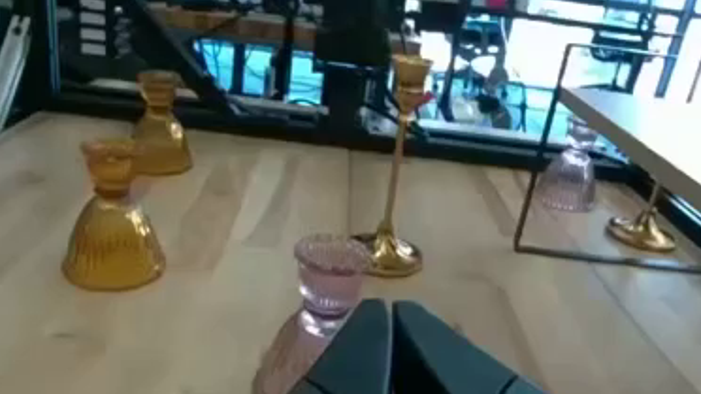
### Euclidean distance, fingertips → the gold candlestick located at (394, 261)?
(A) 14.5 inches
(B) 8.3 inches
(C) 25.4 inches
A

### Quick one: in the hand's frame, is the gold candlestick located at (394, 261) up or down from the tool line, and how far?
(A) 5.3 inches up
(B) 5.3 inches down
B

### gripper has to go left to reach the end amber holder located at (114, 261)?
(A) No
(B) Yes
B

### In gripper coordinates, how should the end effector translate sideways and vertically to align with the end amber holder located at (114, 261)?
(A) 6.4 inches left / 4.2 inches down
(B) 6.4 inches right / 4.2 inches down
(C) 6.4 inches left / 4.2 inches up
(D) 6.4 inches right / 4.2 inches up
A

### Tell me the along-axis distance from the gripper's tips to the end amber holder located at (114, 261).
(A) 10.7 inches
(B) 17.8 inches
A

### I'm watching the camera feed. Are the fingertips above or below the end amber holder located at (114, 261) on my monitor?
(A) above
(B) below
B

